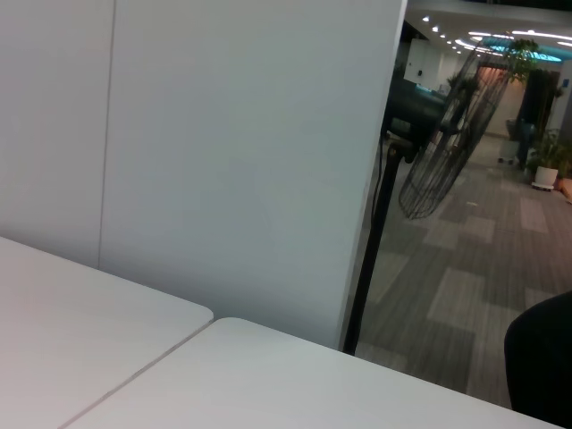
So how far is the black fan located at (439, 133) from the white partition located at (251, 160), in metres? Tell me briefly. Roughly 0.801 m.
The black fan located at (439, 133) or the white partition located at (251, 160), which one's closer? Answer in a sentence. The white partition is in front.
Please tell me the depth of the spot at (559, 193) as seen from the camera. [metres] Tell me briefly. 6.495 m, roughly.
